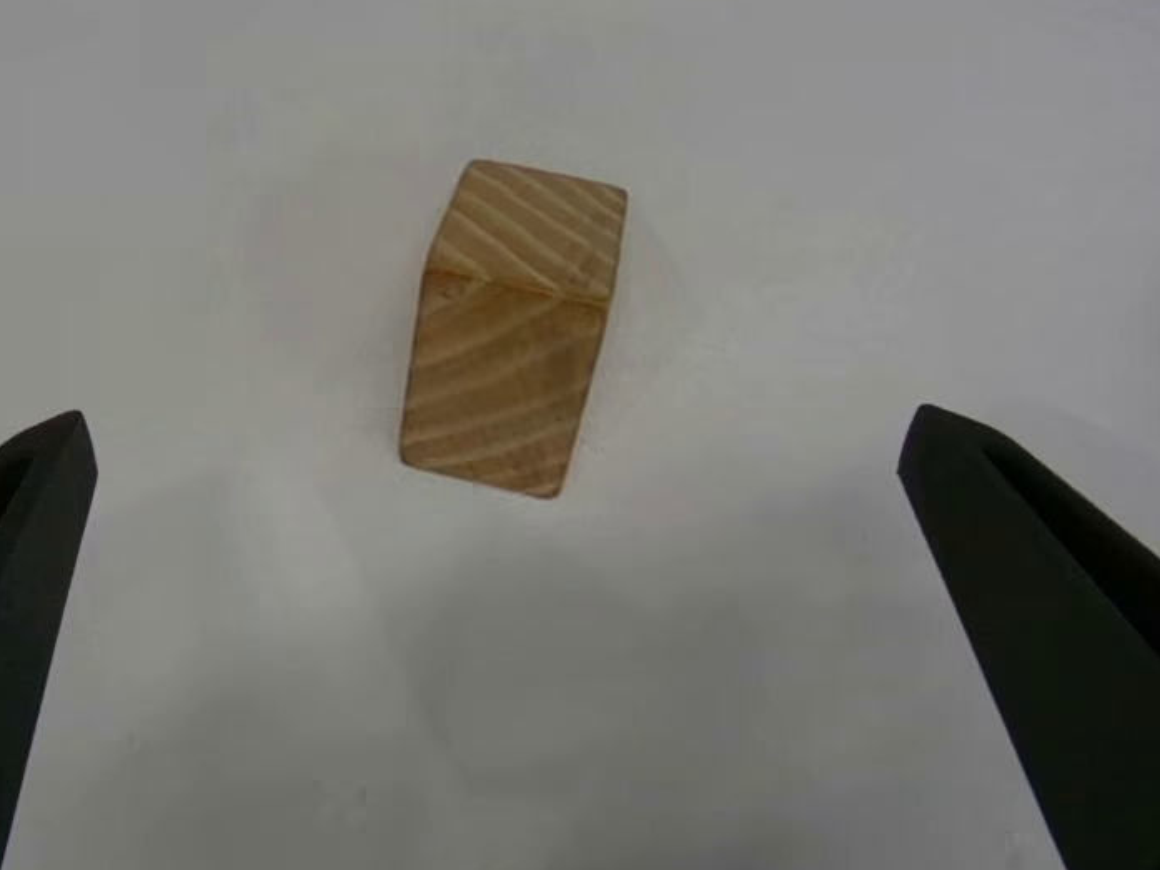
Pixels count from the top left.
1. The rectangular building block at pixel (515, 326) width? Give it in m.
0.025 m
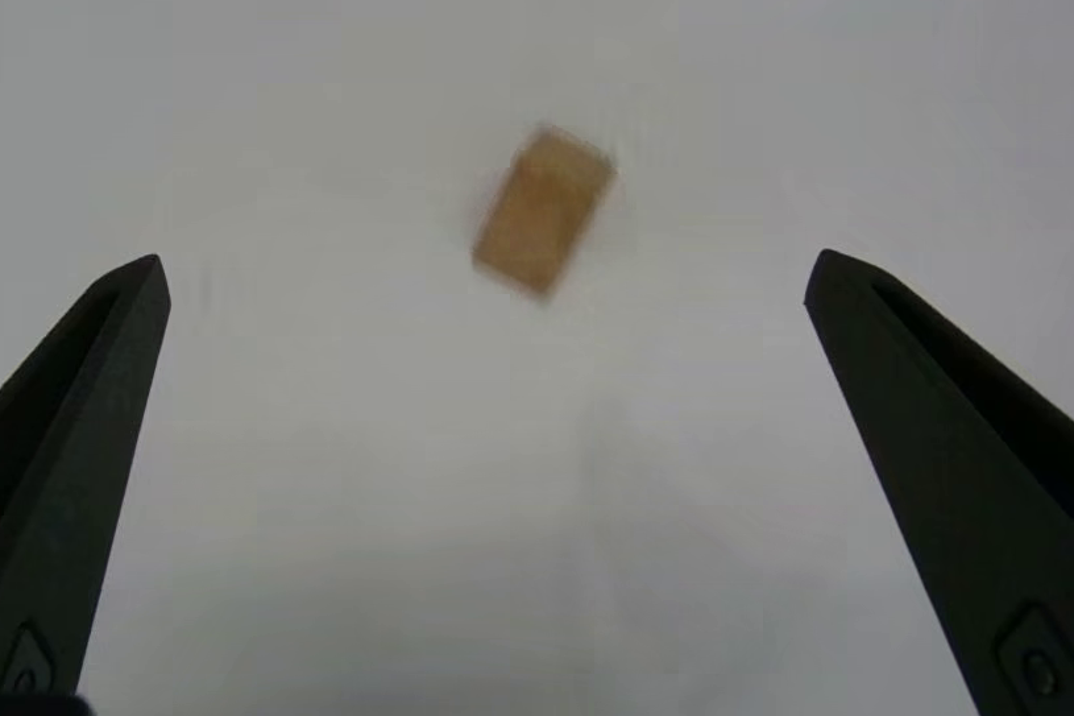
2. The wedge at pixel (543, 211) width?
[A] 0.053 m
[B] 0.026 m
B
